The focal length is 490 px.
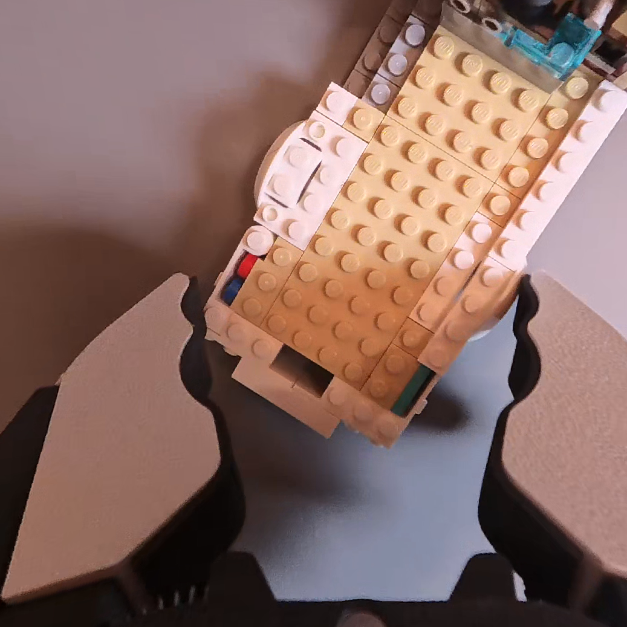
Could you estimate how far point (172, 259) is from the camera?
0.516ft

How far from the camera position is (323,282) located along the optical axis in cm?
13.1

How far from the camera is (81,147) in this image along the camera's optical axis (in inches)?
6.18

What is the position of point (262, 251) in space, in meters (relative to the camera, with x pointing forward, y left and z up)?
(0.133, 0.012, 0.017)

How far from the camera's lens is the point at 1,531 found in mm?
69

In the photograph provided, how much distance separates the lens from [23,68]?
15.6cm

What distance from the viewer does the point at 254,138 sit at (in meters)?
0.146

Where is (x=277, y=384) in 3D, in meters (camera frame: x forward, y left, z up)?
(0.134, 0.008, -0.019)

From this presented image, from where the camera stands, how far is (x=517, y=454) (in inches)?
2.84

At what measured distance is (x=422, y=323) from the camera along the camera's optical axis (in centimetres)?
12.5

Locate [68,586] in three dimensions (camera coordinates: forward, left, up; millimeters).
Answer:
(62, 28, -32)

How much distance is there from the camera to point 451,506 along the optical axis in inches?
5.99
